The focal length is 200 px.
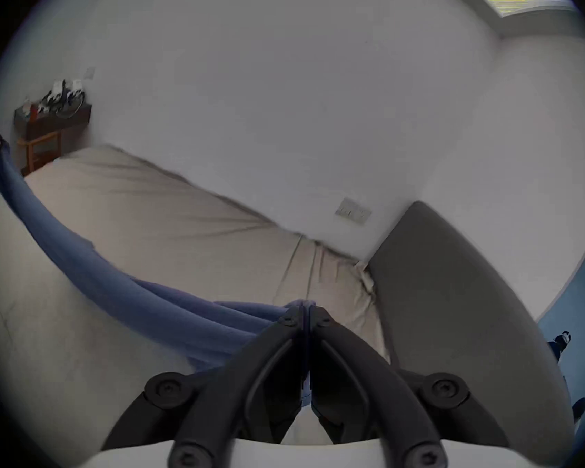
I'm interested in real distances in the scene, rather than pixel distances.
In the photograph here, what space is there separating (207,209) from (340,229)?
27.45 inches

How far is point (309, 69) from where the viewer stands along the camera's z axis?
0.653 m

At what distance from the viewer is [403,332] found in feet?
2.007

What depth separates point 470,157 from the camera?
0.724m

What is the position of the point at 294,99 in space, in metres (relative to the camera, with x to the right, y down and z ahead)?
(-0.001, -0.593, 0.733)

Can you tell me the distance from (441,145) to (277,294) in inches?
41.52

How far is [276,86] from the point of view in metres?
0.708

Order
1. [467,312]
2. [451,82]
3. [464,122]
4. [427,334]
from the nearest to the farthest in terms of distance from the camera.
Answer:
1. [467,312]
2. [427,334]
3. [451,82]
4. [464,122]

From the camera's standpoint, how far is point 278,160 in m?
0.891

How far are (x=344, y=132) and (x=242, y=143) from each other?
481mm

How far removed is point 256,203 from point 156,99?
84.7cm

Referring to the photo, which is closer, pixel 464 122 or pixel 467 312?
pixel 467 312

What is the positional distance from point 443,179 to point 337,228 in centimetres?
66.8

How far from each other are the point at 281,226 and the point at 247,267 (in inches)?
15.86

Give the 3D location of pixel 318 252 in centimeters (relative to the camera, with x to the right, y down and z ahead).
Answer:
(13.7, 9.7, 101.1)

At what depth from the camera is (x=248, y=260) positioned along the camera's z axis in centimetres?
75.0

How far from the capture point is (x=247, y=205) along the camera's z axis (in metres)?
1.029

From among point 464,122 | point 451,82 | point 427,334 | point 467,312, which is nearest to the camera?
point 467,312

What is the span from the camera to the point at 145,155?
0.908 m

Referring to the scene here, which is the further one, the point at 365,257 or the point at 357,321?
the point at 365,257

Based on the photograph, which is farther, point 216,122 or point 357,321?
point 216,122

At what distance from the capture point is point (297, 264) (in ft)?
2.822

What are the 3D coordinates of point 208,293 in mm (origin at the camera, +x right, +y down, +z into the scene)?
(-259, 183, 553)
